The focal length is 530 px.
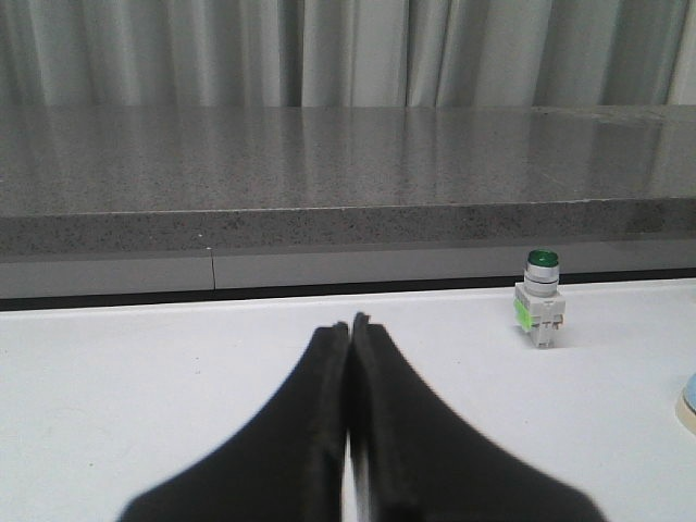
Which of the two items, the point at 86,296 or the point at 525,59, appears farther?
the point at 525,59

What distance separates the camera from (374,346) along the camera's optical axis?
10.8 cm

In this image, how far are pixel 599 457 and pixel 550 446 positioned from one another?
0.030m

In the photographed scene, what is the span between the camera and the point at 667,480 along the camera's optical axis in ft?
1.089

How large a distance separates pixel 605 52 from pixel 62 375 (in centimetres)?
120.6

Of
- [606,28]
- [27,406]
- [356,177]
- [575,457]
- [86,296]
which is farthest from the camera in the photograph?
[606,28]

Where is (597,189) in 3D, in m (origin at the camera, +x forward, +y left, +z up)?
(0.569, -0.263, 0.050)

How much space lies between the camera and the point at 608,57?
1.179 m

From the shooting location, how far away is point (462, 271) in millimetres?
562

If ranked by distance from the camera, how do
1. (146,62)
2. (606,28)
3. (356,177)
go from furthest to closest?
1. (606,28)
2. (146,62)
3. (356,177)

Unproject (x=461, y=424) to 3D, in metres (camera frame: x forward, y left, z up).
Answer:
(0.077, -0.016, -0.027)

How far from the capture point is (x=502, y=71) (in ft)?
3.907

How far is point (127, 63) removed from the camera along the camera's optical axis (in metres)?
1.061

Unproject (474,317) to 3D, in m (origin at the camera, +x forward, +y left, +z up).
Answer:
(0.511, -0.120, -0.077)

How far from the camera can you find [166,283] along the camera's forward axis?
1.727 feet

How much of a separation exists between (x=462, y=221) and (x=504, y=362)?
0.146m

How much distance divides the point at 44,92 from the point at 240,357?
880 millimetres

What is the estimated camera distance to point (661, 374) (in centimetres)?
43.2

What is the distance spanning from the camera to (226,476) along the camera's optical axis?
6.4 cm

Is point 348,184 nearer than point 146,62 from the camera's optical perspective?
Yes

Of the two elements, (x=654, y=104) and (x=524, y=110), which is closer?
(x=524, y=110)

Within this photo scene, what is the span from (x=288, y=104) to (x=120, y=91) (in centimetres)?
34.0
